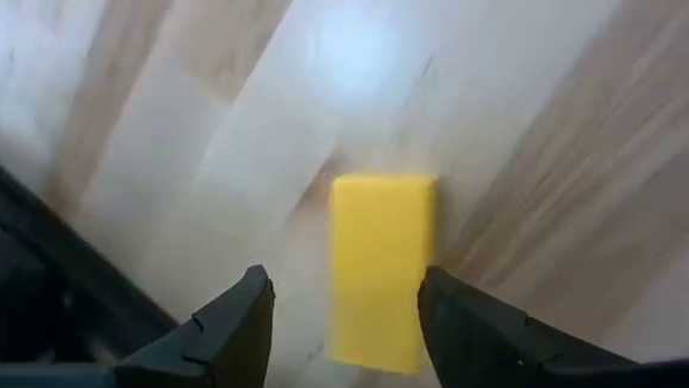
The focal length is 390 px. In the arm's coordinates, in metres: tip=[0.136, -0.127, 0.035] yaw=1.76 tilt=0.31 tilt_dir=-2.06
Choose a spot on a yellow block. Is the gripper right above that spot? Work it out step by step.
Yellow block: at (383, 203)
Going straight down, the gripper lands at: (355, 265)
Error right in the picture ~ 0.009 m
Error up in the picture ~ 0.022 m
Picture right, in the arm's axes = (cos(yaw), sin(yaw)) = (cos(1.76), sin(1.76)) = (-0.188, 0.982)
Picture up, in the arm's axes = (-sin(yaw), cos(yaw)) = (-0.982, -0.188)
Move = error right * picture right + error up * picture up = 0.009 * (-0.188, 0.982) + 0.022 * (-0.982, -0.188) = (-0.023, 0.005) m
Goal = tip + move = (0.136, -0.127) + (-0.023, 0.005) = (0.113, -0.122) m
Length of the move = sqrt((-0.023)**2 + 0.005**2) = 0.024 m
Lined up (within 0.02 m)? 0.024 >= 0.02, so no
